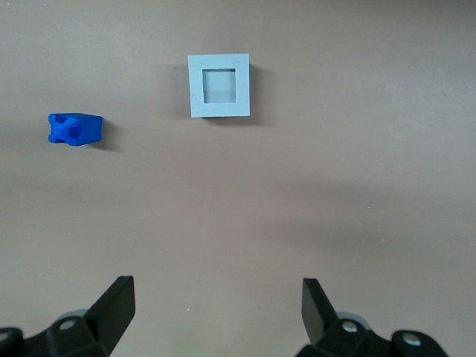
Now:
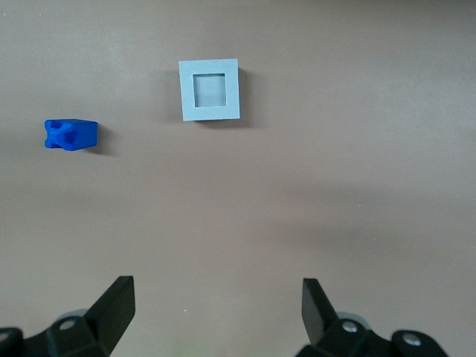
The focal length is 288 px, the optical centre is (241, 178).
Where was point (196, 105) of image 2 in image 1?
[205, 102]
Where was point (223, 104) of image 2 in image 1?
[233, 101]
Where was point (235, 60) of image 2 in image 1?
[246, 55]
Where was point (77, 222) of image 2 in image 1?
[80, 219]
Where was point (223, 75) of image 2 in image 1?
[233, 71]
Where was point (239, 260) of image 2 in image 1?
[244, 260]
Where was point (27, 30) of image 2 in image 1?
[31, 20]
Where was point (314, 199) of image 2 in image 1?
[323, 200]
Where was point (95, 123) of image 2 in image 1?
[100, 117]
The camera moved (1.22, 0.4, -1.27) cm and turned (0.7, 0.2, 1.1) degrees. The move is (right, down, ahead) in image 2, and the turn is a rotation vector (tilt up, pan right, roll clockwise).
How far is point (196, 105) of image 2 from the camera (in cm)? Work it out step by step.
In image 1: (205, 102)
Lens distortion: small
Without the rotation = (205, 102) rotated by (-0.7, -0.2, -1.1) degrees = (203, 106)
Disparity in x = 203 - 196 = 7 px, too small to triangulate
Estimated depth ~ 45.9 cm
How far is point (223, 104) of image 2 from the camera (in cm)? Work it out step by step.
In image 1: (233, 101)
Lens distortion: small
Without the rotation = (233, 101) rotated by (-0.7, -0.2, -1.1) degrees = (231, 105)
Disparity in x = 231 - 223 = 8 px, too small to triangulate
Estimated depth ~ 46.6 cm
